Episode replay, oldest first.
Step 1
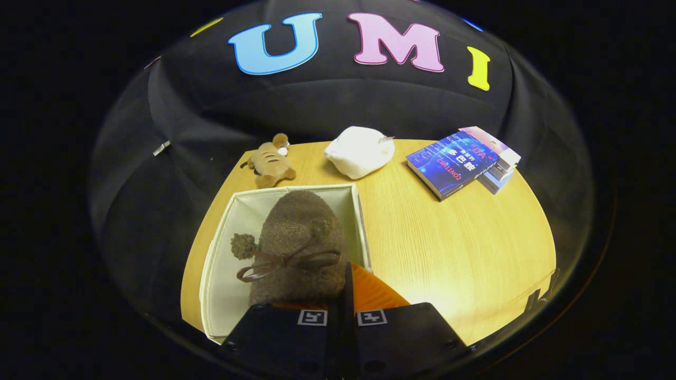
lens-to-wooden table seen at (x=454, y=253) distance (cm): 28.9
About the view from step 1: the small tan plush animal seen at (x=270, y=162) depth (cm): 45.4
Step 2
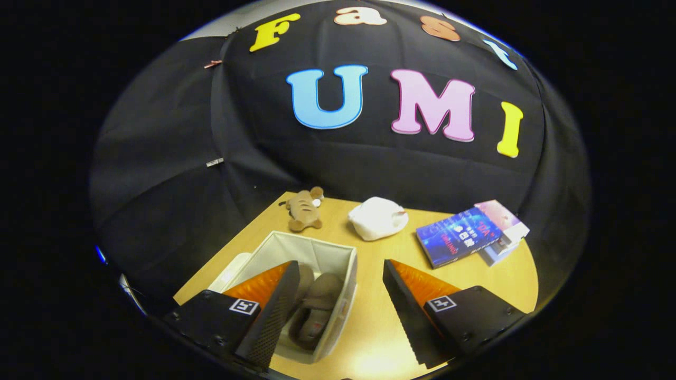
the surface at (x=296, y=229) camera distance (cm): 55.1
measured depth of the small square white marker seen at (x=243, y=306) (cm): 6.3
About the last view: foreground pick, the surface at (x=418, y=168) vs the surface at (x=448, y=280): surface at (x=448, y=280)
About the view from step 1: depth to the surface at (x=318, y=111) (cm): 54.1
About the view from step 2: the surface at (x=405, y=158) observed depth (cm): 62.8
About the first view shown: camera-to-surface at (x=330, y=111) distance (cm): 54.3
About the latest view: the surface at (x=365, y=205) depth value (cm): 51.2
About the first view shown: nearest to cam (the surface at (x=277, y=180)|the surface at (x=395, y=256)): surface at (x=395, y=256)
